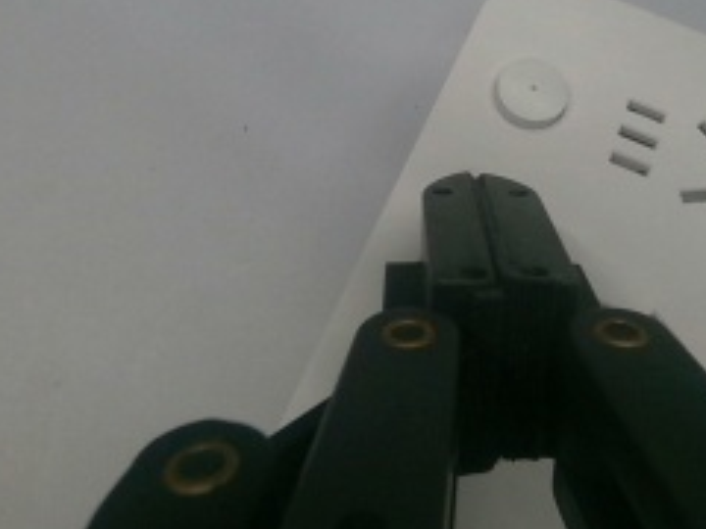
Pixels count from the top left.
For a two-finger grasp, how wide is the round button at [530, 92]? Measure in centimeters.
1.5 cm
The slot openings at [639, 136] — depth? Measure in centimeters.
12.4 cm
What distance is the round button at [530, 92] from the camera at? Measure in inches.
4.9 in
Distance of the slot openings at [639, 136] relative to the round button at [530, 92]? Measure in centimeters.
2.3 cm
